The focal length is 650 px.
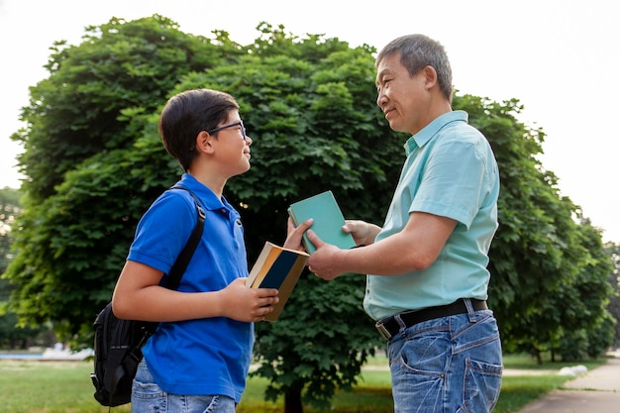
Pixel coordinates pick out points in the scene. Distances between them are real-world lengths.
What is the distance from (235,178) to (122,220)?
77.1 inches

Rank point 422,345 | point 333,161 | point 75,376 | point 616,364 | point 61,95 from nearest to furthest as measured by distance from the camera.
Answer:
point 422,345
point 333,161
point 61,95
point 75,376
point 616,364

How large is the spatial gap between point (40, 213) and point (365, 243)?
7.54 metres

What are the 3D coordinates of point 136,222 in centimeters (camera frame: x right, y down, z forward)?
(-241, 22, 905)

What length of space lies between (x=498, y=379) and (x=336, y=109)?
22.2 feet

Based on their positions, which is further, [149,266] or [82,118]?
[82,118]

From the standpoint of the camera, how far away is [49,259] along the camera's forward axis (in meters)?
8.77

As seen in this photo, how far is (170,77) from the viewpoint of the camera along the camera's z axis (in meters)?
10.0

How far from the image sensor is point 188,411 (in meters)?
1.99

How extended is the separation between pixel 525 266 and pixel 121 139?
6.22m

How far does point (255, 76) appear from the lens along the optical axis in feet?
28.9

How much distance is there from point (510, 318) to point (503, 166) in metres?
2.76

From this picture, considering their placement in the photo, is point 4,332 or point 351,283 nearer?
point 351,283

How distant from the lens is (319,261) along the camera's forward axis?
7.14ft

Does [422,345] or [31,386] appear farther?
[31,386]

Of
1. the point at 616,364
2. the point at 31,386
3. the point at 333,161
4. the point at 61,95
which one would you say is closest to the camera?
the point at 333,161

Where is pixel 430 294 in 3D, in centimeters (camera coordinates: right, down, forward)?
(38, 28, 204)

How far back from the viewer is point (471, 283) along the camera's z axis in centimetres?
206

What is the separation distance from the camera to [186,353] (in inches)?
80.7

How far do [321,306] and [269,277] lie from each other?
5.84 m

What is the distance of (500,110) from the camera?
9789 millimetres

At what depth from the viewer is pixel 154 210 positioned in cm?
212

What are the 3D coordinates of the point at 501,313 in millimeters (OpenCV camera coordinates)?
(2953, 1648, 10039)
